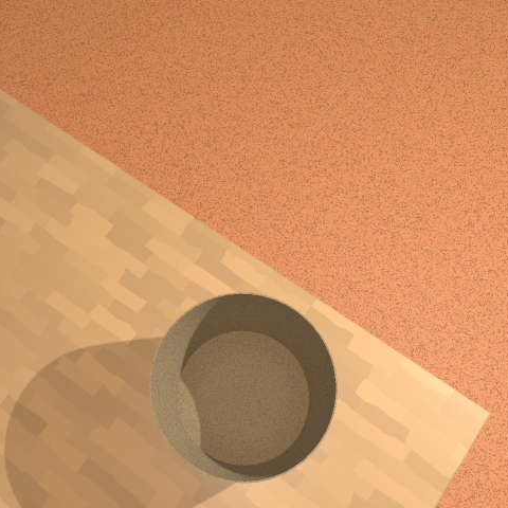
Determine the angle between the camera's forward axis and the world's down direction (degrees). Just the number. 18
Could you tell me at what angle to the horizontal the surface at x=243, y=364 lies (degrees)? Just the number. 0
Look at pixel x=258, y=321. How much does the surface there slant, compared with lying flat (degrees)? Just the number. 82
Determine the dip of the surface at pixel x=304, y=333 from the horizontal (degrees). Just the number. 85
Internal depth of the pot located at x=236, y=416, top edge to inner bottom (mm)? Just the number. 128
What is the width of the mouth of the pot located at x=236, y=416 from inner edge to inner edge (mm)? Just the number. 190
